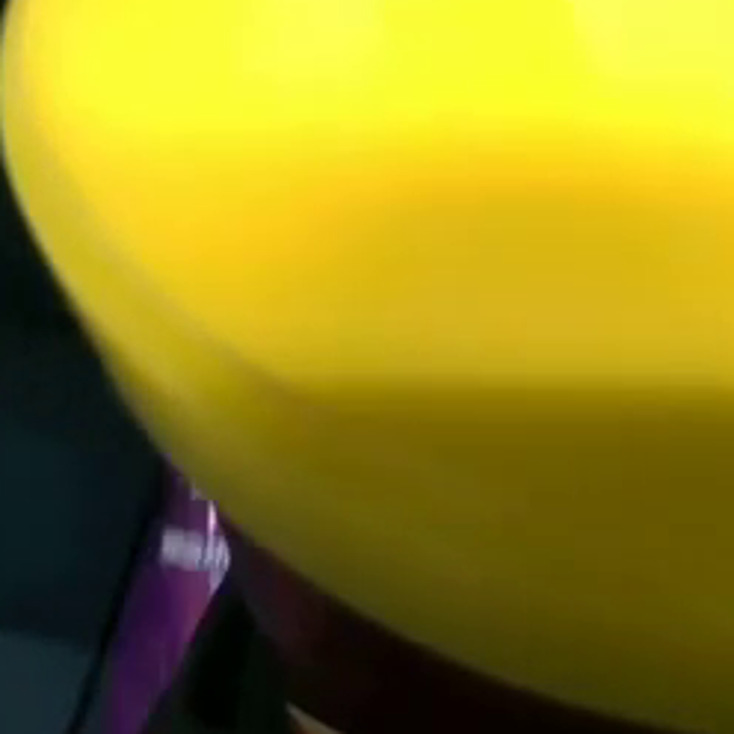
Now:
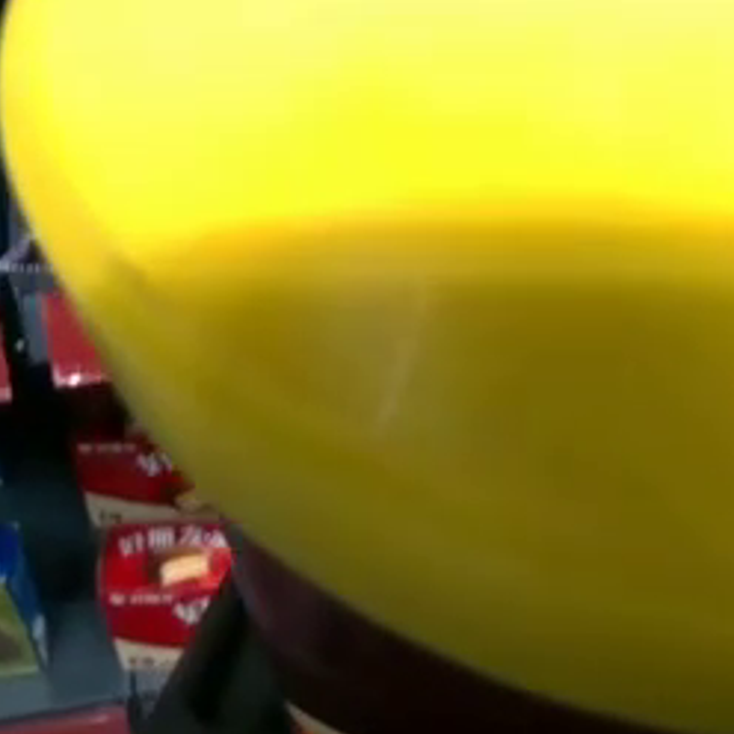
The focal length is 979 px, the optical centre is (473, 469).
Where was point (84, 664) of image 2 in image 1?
out of view
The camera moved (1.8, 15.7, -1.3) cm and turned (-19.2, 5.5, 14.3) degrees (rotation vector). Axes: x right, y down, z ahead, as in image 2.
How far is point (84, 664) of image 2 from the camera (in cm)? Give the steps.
Same point in image 1: out of view, so can't triangulate
Depth by eye ≈ 73.7 cm
